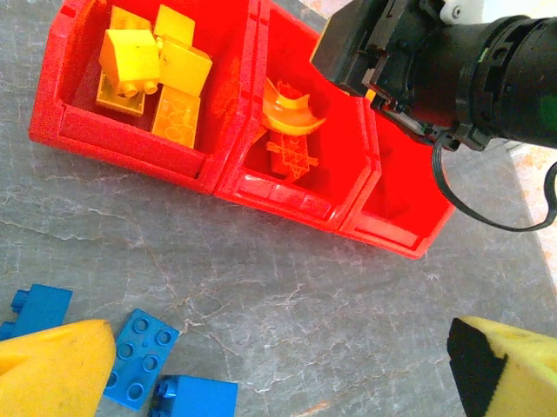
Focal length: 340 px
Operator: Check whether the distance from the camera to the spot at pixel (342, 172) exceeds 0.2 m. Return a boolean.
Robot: True
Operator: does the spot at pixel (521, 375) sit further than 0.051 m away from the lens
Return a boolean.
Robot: True
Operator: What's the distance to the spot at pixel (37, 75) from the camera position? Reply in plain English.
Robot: The spot at pixel (37, 75) lies at roughly 0.247 m from the camera.
